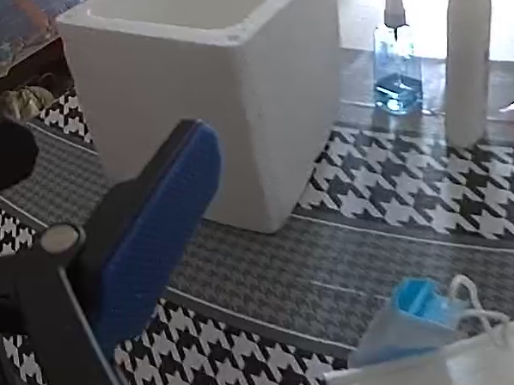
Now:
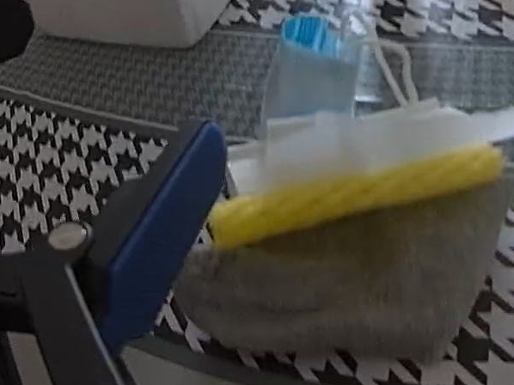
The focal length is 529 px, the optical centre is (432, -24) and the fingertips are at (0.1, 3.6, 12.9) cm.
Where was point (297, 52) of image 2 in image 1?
[404, 320]
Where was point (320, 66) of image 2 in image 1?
[426, 327]
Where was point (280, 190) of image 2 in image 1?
out of view
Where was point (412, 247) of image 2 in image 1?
out of view
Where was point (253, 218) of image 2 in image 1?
out of view
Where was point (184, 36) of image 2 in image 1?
[268, 225]
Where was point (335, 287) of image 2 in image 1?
out of view
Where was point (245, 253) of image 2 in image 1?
out of view
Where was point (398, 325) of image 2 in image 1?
out of view
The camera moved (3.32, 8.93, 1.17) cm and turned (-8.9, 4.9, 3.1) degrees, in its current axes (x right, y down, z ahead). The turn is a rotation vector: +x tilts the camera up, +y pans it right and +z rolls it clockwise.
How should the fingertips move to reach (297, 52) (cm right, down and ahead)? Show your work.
Match in image 1: (404, 320)
Lens distortion: too large to triangulate
Depth by eye ≈ 20.4 cm
Right of the camera ≈ -5.4 cm
Down from the camera ≈ 3.0 cm
From the fingertips = (right, down, depth) − fingertips = (-5.4, 3.0, 20.4) − (0.1, 3.6, 12.9) = (-5.5, -0.6, 7.5) cm
Between the fingers? no
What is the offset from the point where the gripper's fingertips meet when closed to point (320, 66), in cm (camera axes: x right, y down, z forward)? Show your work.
Match in image 1: (426, 327)
Lens distortion: too large to triangulate
Depth by eye ≈ 20.4 cm
Right of the camera ≈ -4.5 cm
Down from the camera ≈ 3.6 cm
From the fingertips = (right, down, depth) − fingertips = (-4.5, 3.6, 20.4) − (0.1, 3.6, 12.9) = (-4.6, 0.0, 7.5) cm
Between the fingers? no
